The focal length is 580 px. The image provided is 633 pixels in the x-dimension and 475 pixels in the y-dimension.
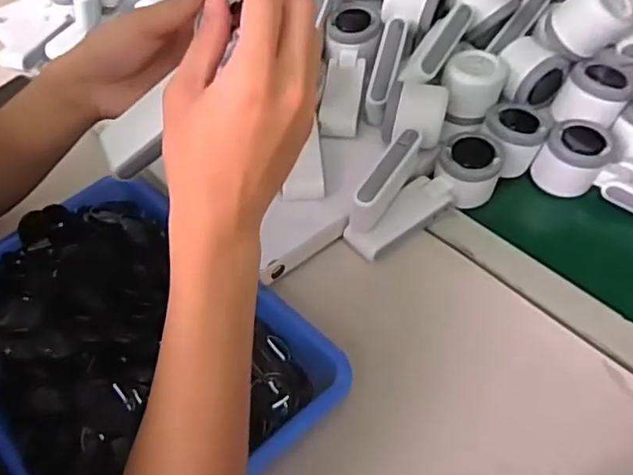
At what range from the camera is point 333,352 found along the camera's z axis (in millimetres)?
466

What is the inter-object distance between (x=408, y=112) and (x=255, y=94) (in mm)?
321

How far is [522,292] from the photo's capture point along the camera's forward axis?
0.534 m

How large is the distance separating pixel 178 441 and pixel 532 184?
487mm

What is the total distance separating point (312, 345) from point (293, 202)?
0.465ft

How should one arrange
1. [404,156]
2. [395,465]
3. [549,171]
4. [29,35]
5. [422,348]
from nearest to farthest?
[395,465] < [422,348] < [404,156] < [549,171] < [29,35]

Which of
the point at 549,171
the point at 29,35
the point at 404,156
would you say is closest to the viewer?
the point at 404,156

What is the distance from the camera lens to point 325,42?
671 millimetres

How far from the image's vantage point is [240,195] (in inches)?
12.08

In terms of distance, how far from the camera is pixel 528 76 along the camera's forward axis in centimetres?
62.5

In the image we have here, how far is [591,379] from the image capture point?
48.8 centimetres

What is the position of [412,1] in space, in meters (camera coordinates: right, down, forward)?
(0.094, -0.245, 0.647)

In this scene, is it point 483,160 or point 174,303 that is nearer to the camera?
point 174,303

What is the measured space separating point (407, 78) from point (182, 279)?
372mm

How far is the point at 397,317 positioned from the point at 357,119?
21.5cm

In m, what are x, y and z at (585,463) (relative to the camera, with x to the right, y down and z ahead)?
(0.193, 0.167, 0.451)

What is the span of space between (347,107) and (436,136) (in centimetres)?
9.5

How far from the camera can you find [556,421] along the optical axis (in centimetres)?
46.9

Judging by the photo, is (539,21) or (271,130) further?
(539,21)

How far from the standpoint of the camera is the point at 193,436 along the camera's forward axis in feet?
0.974

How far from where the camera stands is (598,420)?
0.471 metres

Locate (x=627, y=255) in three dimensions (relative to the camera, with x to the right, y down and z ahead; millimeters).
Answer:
(294, 19, 615)

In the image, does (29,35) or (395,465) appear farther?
(29,35)
